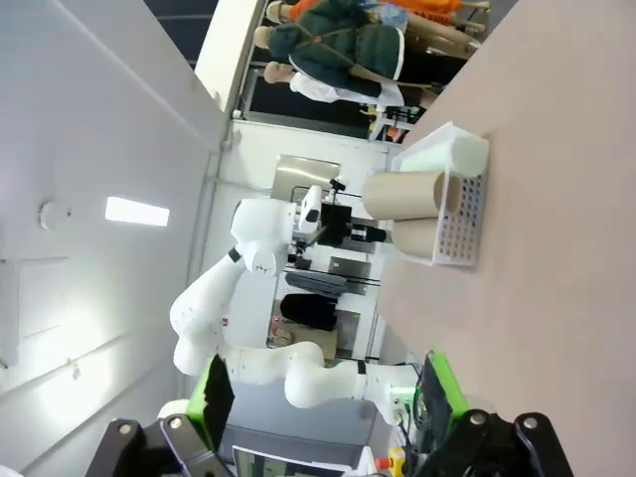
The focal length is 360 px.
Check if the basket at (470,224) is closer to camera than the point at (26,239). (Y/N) Y
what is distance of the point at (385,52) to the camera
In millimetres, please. 1747
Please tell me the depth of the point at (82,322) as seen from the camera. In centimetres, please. 209.0
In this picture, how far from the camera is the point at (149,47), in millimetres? 2071
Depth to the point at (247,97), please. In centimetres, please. 431.2
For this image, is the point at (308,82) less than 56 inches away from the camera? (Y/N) N
